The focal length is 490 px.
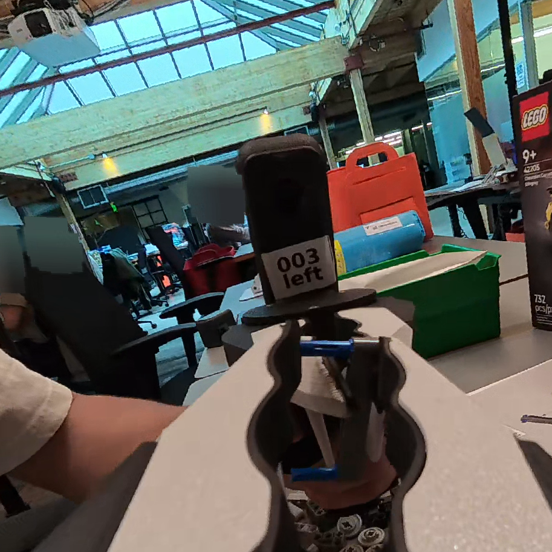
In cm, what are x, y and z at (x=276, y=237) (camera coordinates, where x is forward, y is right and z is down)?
(27.8, 0.1, -1.6)

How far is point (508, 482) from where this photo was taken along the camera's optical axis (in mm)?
74

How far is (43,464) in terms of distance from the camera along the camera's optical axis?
435 millimetres

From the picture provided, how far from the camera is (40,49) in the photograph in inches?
188.56

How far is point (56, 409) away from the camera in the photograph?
1.456 feet

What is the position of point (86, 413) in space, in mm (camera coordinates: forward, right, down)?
(451, -171, 131)

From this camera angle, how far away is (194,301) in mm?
1807

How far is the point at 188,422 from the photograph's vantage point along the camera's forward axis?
0.098 m

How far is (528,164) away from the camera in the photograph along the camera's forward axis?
550mm

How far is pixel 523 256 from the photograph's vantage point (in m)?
0.977

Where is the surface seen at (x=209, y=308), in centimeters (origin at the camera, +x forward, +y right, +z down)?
(183.4, -23.3, 14.3)

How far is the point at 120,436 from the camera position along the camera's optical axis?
0.425 metres
